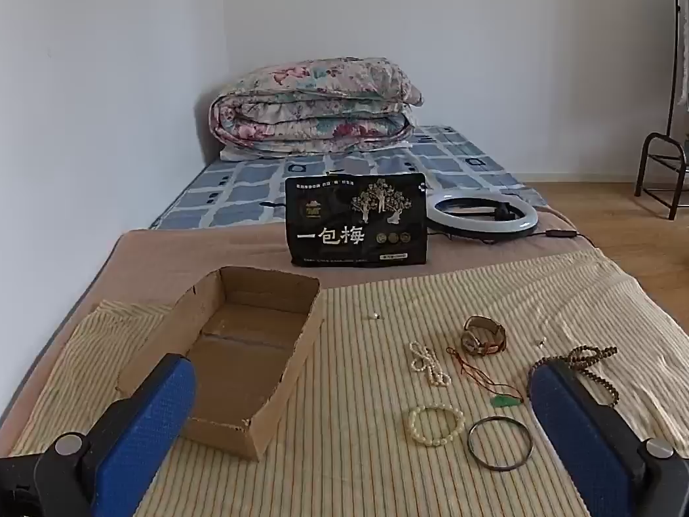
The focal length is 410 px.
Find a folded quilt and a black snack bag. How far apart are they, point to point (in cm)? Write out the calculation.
Folded quilt: at (313, 107), depth ≈ 134.5 cm
Black snack bag: at (357, 228), depth ≈ 68.0 cm
Gap across the image ≈ 47.6 cm
Depth gap = 134.5 - 68.0 = 66.5 cm
Distance = √(gap across the image² + depth gap²) = √(47.6² + 66.5²) = 81.8 cm
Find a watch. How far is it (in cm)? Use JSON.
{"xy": [484, 336], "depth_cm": 51.1}
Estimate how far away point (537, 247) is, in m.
0.73
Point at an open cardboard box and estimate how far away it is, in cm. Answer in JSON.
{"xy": [241, 356], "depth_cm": 48.6}
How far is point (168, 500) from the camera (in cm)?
30.1
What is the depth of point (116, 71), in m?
0.73
